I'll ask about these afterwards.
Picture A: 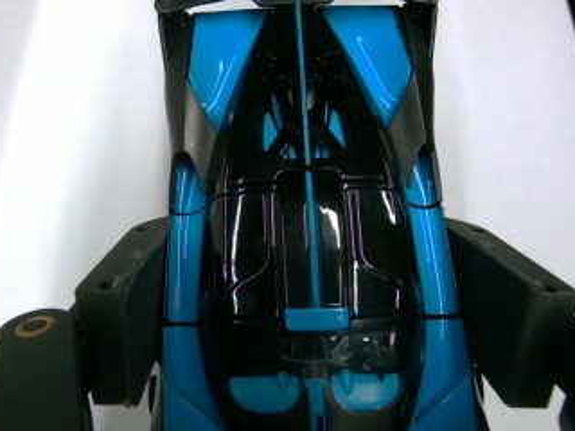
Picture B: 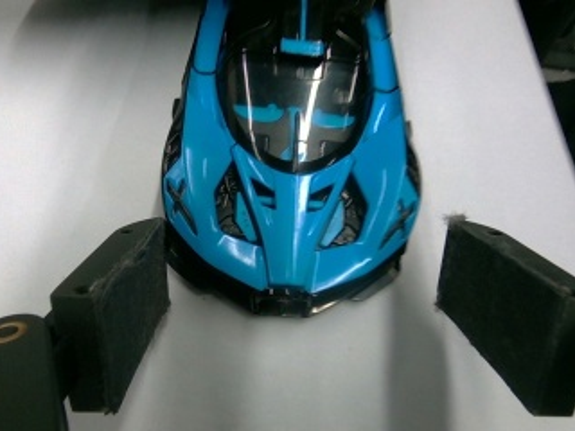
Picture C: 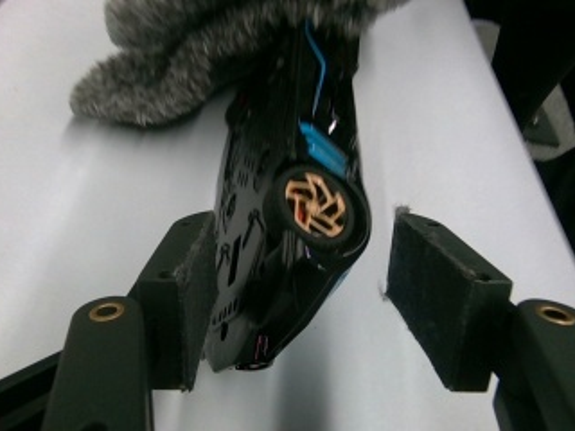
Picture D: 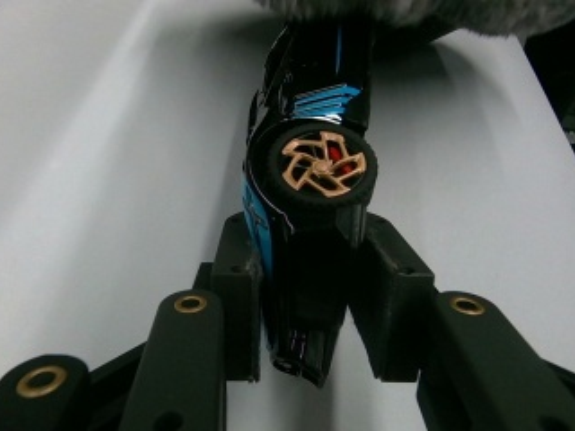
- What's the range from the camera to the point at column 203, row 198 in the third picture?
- roughly 16.8 cm
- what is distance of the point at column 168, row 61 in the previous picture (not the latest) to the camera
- roughly 16.5 cm
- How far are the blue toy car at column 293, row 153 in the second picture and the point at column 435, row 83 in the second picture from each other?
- roughly 8.8 cm
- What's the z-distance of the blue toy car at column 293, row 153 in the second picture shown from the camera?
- roughly 9.5 cm
